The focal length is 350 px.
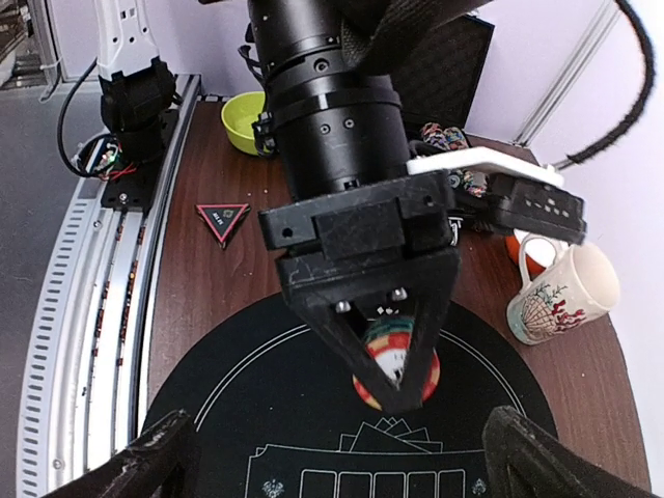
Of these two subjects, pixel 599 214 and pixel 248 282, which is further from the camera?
pixel 599 214

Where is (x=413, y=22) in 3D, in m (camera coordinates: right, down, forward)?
(0.026, -0.076, 0.101)

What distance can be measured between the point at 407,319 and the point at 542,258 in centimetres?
37.7

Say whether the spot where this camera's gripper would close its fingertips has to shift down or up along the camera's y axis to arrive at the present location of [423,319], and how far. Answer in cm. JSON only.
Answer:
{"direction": "up", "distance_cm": 2.6}

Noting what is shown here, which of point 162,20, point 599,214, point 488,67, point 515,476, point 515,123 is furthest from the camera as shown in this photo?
point 515,123

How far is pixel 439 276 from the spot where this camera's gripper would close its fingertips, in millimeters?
65

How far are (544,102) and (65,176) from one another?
91.1 cm

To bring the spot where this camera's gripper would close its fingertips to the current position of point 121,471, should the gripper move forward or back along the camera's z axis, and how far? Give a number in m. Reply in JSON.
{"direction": "back", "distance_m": 0.035}

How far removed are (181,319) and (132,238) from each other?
12.0 cm

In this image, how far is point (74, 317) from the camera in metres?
0.30

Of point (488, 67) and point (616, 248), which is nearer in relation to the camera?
point (616, 248)

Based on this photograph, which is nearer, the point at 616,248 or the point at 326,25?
the point at 326,25

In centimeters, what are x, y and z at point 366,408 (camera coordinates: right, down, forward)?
(3.0, 16.3, 33.1)

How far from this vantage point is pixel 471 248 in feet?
1.59

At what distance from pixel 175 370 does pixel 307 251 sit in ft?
0.85

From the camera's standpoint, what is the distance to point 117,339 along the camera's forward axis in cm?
30.4

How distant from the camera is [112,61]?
0.900ft

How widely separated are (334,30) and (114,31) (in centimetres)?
28.8

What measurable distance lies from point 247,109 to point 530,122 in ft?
2.06

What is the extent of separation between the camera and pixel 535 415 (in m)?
0.36

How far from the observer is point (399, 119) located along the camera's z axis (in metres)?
0.14

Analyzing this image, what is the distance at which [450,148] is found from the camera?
54.0 centimetres

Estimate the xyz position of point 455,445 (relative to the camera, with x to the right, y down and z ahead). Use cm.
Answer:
(12.8, 21.5, 32.5)

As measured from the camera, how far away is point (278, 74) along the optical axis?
133 mm

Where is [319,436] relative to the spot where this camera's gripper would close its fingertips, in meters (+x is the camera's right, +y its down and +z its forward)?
(-0.019, 0.127, 0.213)

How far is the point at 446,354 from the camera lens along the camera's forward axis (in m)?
0.38

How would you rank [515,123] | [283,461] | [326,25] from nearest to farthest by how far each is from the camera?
[326,25]
[283,461]
[515,123]
